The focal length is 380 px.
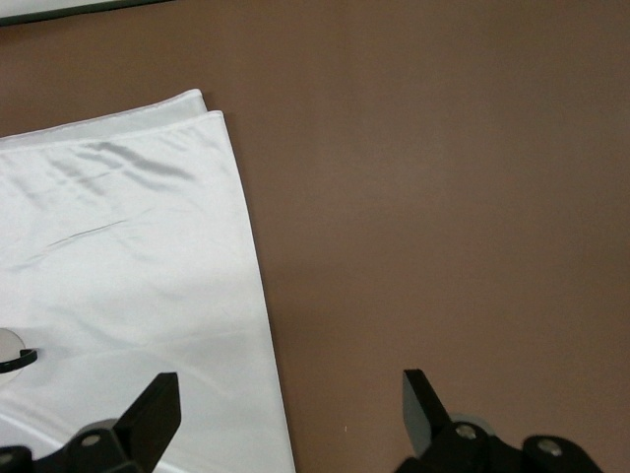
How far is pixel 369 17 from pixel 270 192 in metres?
0.306

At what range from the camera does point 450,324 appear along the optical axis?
1.964 feet

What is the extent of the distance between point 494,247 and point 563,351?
0.656ft

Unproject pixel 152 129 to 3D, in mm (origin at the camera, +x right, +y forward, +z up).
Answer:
(-254, 582, 167)

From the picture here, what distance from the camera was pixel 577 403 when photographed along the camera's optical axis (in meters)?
0.602

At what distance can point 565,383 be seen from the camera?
60.1 cm

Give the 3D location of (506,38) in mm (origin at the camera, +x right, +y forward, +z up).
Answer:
(287, 572, 302)

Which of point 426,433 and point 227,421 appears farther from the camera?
point 227,421

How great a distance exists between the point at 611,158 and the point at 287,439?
2.201 feet

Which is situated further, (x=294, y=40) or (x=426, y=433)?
(x=294, y=40)

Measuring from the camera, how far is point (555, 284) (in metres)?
0.592

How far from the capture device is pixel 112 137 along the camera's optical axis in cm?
58.5

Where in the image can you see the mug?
[11,347]

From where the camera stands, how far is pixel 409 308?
598 mm

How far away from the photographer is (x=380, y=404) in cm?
60.8

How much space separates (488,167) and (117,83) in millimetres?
587

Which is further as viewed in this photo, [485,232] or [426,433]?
[485,232]

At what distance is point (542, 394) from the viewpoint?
60.2 centimetres
